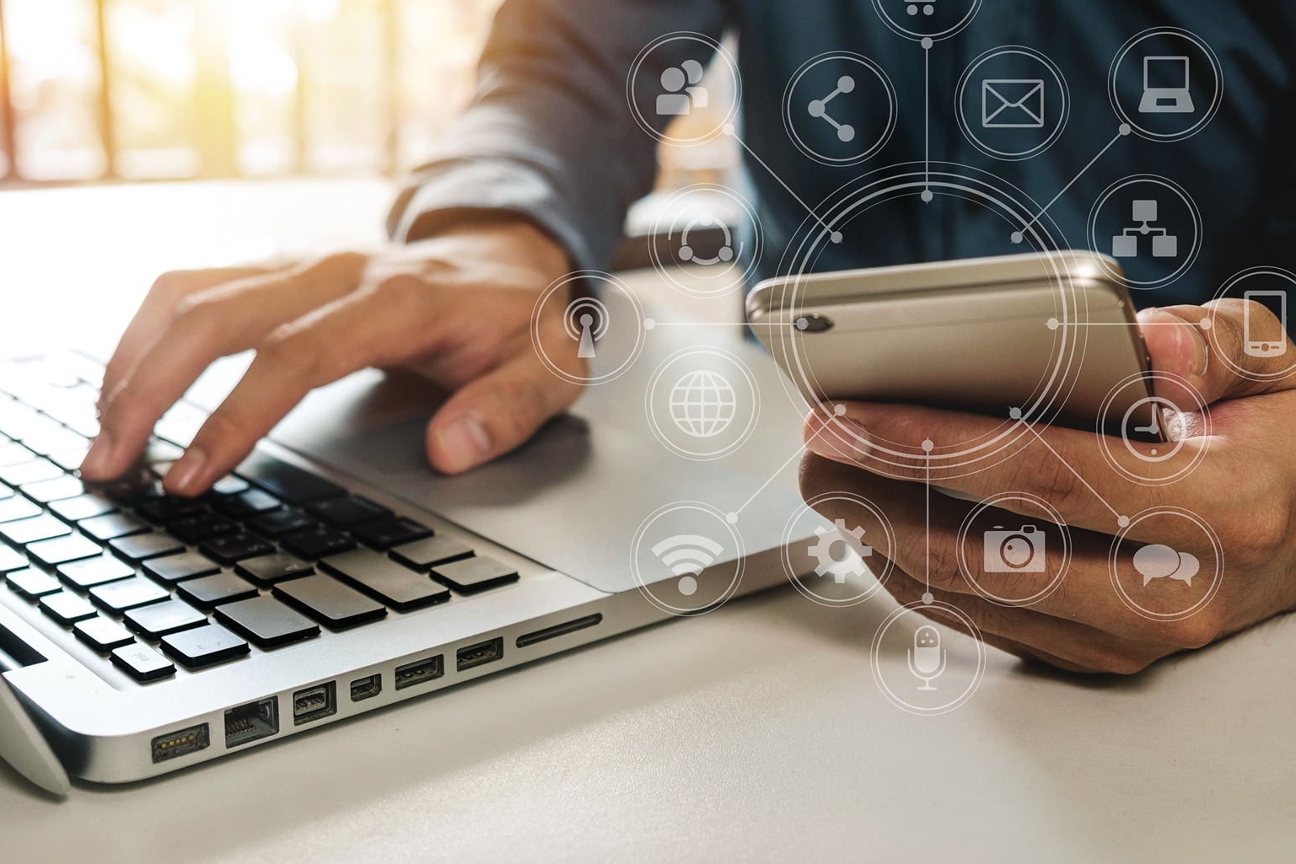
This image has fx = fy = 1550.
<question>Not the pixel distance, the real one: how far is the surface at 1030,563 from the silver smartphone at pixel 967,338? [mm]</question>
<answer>108</answer>
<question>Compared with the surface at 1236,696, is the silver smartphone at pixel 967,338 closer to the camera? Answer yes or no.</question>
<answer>Yes</answer>
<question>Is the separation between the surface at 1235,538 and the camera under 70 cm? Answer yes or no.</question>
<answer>Yes</answer>
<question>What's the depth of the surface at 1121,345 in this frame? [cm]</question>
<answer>45.2</answer>
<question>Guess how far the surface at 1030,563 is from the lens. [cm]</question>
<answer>52.8</answer>
